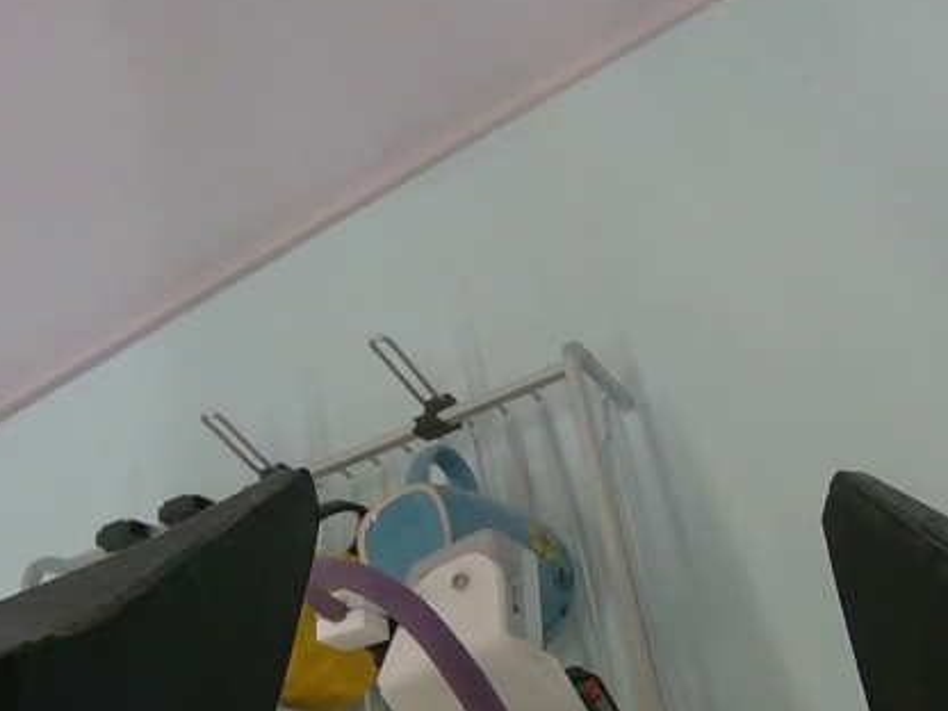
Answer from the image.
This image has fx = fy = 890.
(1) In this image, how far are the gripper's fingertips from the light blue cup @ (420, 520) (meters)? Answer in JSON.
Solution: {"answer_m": 0.273}
